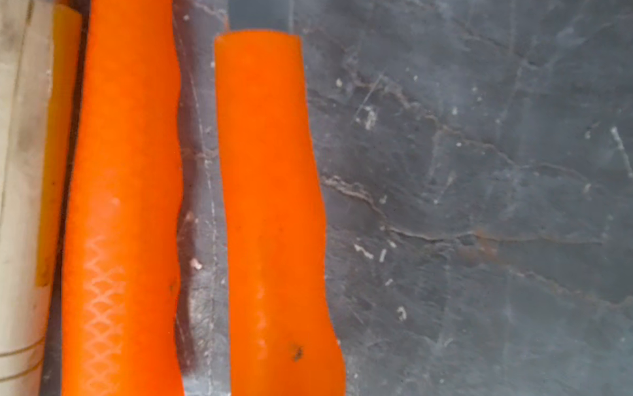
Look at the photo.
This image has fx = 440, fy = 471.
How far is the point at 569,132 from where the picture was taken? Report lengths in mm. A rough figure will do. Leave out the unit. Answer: 126
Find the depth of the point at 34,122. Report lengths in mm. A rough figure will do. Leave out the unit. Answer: 99
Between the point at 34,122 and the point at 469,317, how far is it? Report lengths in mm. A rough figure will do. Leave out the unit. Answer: 126
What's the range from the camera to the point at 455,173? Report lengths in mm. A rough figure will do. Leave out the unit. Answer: 126
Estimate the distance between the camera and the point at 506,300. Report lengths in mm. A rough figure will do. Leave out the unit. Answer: 132
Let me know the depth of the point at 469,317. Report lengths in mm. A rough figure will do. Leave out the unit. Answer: 133
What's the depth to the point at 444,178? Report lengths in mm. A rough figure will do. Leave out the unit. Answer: 126
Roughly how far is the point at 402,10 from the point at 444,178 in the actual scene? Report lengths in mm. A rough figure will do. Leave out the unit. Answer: 43
